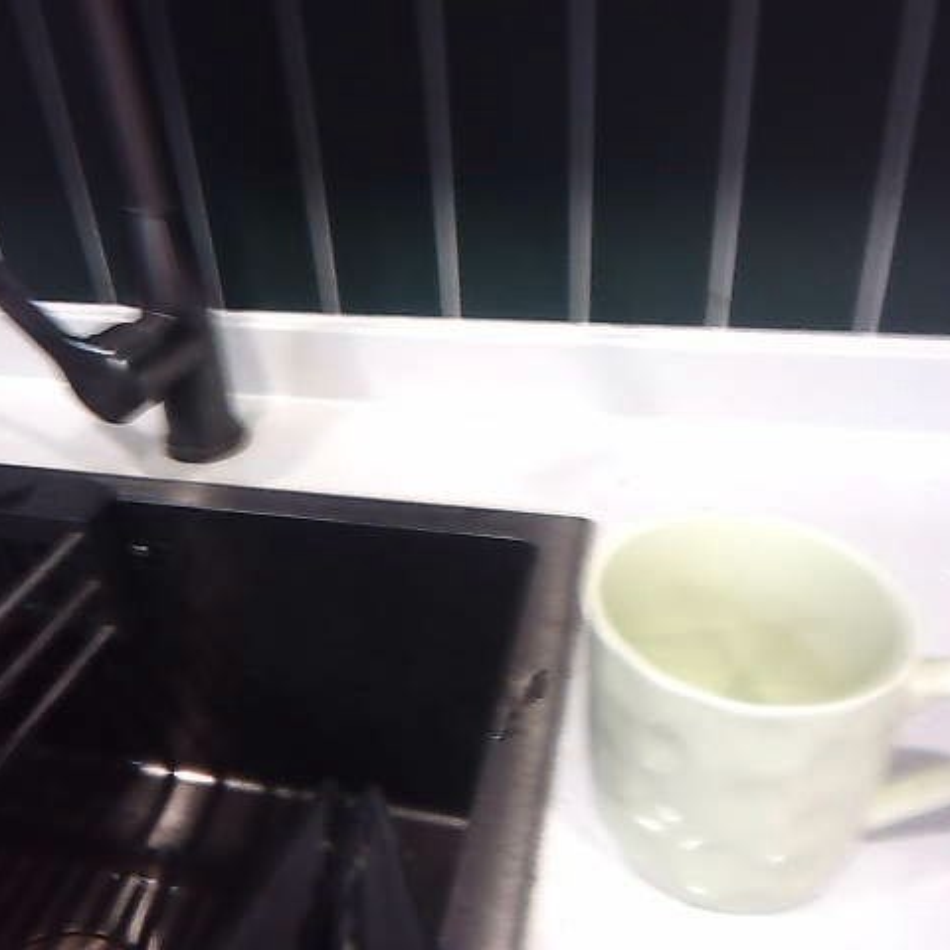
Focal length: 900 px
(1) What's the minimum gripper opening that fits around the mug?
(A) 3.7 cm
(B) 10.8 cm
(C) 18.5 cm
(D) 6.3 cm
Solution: B
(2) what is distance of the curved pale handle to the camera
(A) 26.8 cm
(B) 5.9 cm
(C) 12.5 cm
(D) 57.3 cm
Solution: A
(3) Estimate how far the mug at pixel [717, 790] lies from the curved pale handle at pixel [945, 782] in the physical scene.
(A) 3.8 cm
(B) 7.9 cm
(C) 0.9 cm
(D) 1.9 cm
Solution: B
